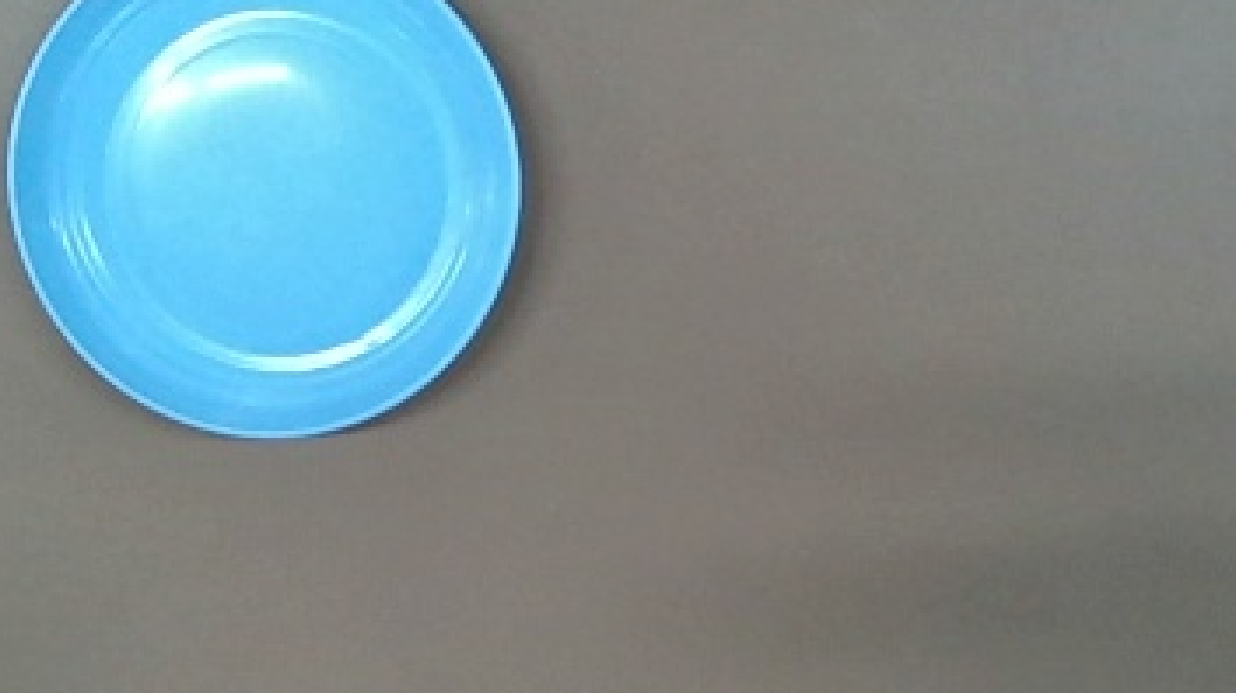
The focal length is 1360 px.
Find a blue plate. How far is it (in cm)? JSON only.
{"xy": [271, 183], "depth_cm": 54.2}
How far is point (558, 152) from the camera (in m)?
0.545
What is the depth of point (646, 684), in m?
0.583
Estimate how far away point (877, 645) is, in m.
0.579
